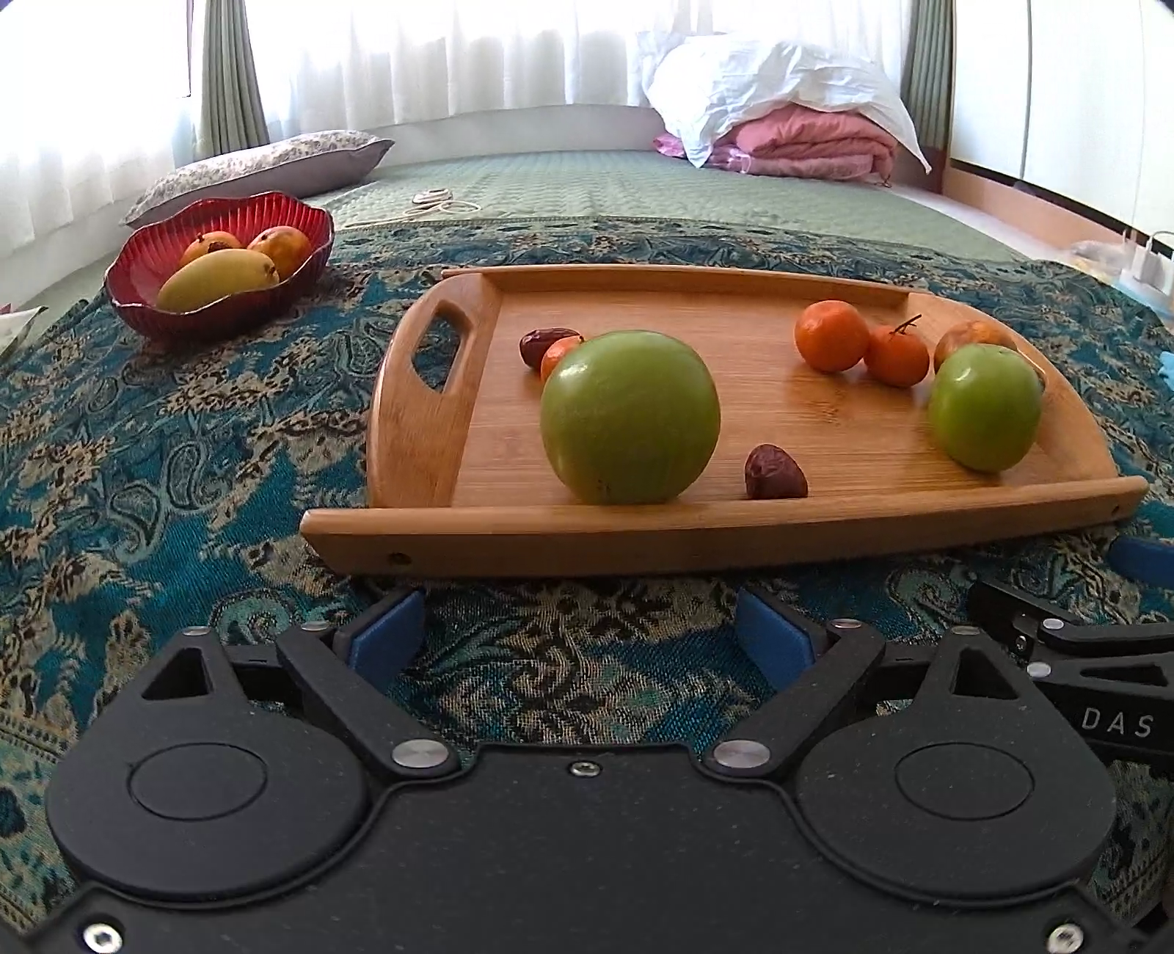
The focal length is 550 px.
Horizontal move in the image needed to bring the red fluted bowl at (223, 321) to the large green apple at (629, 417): right.
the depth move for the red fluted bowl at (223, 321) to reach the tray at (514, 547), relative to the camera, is closer
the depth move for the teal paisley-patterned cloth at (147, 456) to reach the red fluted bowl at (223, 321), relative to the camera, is farther
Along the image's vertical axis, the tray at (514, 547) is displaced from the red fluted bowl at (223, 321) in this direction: down.
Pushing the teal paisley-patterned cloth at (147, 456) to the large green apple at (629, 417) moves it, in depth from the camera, closer
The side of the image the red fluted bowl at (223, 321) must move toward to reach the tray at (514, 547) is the right.
